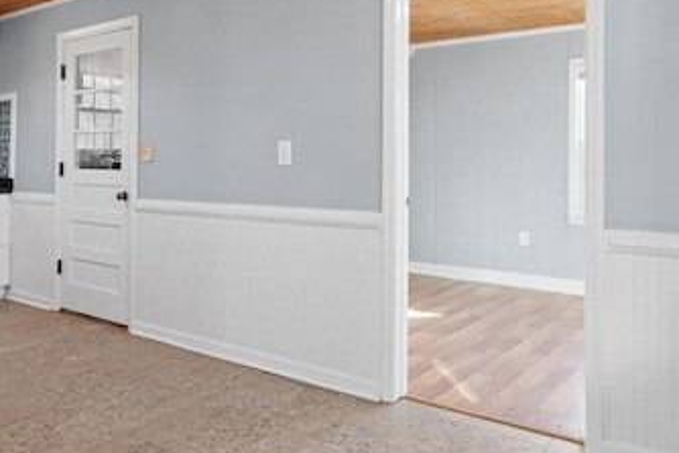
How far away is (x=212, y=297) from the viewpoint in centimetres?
386

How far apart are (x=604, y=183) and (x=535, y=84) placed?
11.9ft

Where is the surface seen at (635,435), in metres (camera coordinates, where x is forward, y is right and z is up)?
(2.67, 1.07, -0.75)

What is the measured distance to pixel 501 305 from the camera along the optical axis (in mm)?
5387

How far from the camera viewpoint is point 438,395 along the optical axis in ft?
11.1

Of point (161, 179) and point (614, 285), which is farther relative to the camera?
point (161, 179)

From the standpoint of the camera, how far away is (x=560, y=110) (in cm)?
594

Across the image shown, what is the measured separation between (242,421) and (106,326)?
189 cm

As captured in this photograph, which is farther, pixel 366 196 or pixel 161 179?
pixel 161 179

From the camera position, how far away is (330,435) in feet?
9.36

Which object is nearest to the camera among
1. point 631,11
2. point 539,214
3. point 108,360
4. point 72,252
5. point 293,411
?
point 631,11

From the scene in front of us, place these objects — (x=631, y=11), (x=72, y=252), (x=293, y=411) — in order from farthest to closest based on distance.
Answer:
(x=72, y=252), (x=293, y=411), (x=631, y=11)

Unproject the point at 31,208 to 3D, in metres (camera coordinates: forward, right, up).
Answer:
(4.95, -2.43, 0.14)

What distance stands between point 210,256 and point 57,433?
4.57 ft

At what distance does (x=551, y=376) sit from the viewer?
3.71m

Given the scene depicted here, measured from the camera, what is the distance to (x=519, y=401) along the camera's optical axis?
3336mm

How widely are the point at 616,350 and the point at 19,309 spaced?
4057mm

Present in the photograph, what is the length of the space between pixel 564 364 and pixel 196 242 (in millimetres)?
2188

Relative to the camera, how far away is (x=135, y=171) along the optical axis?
13.9 ft

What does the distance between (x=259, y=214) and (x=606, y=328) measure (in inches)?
70.0

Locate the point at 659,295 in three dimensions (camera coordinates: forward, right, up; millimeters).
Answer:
(2593, 1144, -237)

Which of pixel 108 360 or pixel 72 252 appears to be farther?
pixel 72 252

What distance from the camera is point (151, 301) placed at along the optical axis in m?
4.17
